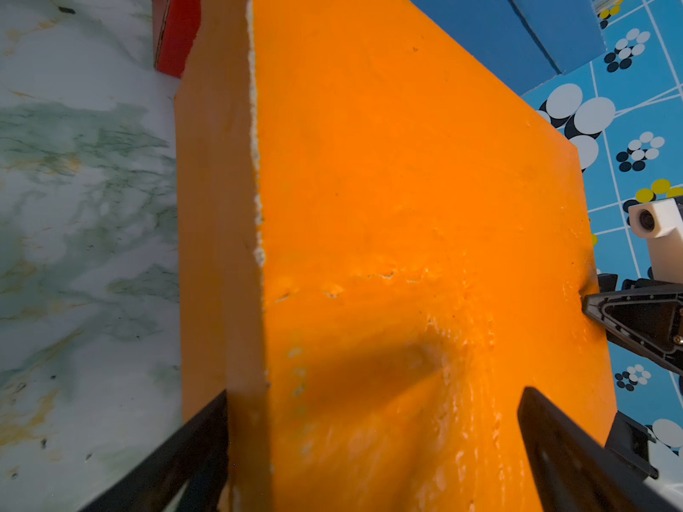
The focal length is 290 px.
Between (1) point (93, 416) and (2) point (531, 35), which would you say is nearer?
(1) point (93, 416)

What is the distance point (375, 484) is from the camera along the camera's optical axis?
0.300 feet

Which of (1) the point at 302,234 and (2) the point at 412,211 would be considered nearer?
(1) the point at 302,234

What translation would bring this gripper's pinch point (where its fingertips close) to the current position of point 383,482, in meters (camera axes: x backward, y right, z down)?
(0.004, 0.002, 0.021)

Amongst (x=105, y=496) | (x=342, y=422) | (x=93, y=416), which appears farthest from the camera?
(x=93, y=416)

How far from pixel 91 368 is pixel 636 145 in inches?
35.36

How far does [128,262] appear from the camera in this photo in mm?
203

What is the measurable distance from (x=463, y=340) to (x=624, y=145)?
76.1cm

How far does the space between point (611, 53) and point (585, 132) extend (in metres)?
0.167

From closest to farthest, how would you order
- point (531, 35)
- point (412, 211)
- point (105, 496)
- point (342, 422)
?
point (105, 496) < point (342, 422) < point (412, 211) < point (531, 35)

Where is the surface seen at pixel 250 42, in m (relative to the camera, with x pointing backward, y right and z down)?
(-0.073, -0.023, -0.051)

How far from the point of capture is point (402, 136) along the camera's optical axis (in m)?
0.107

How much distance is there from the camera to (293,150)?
0.258ft

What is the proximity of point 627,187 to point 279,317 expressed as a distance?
812 millimetres

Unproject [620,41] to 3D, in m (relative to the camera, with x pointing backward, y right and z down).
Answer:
(-0.548, 0.627, -0.452)

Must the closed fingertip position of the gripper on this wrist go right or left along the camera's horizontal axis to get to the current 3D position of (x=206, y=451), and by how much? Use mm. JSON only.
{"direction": "left", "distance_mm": 48}

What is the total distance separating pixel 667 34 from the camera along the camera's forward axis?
48.7 centimetres

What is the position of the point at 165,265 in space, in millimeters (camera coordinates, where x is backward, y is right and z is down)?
(-214, -119, 5)

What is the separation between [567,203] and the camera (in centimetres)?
24.1

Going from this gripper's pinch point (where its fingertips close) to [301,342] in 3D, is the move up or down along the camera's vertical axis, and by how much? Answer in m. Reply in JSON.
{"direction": "up", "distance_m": 0.024}

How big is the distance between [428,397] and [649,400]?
2.539 feet

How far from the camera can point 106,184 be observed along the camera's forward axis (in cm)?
20.3

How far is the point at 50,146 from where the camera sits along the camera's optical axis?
0.191m

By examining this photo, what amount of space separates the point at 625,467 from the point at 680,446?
2.646 ft

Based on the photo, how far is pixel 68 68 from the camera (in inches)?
7.93

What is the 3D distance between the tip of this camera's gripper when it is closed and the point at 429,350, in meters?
0.028
